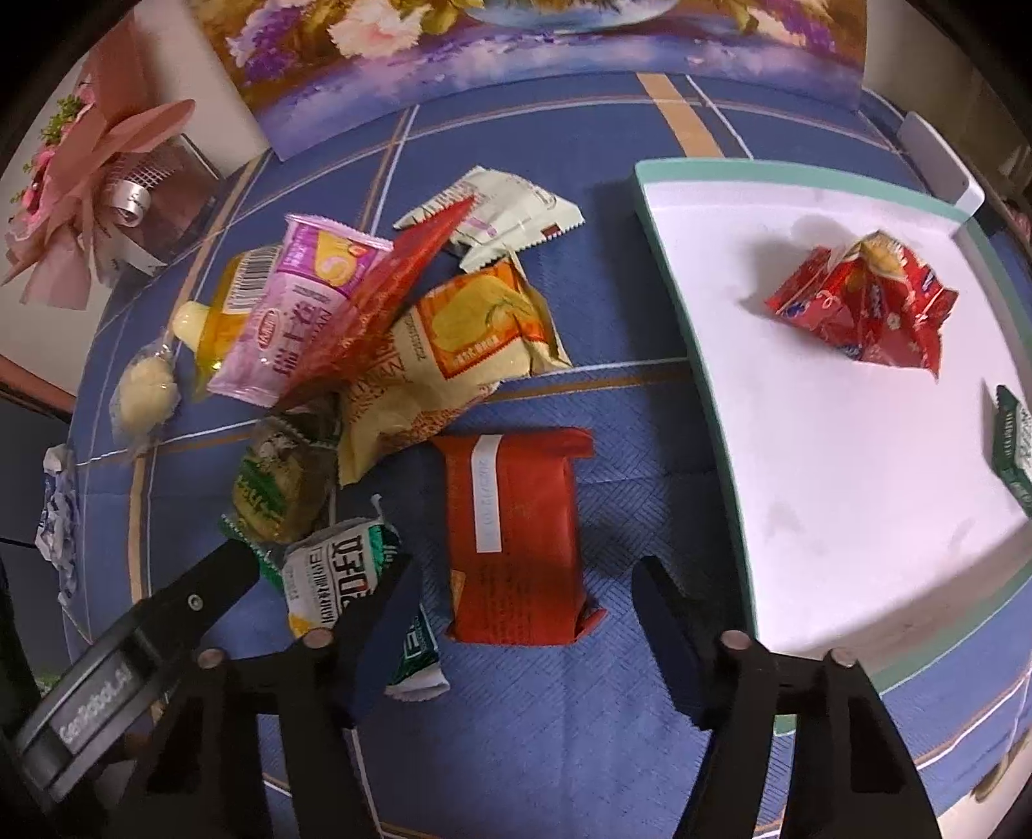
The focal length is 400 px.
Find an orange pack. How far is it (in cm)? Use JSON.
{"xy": [517, 581], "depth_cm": 11.8}
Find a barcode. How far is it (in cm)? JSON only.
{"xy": [252, 272], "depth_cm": 16.3}
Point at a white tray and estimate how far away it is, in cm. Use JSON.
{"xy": [854, 441], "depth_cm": 12.1}
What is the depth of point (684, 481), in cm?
13.6
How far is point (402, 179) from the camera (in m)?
0.208
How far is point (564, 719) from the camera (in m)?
0.124
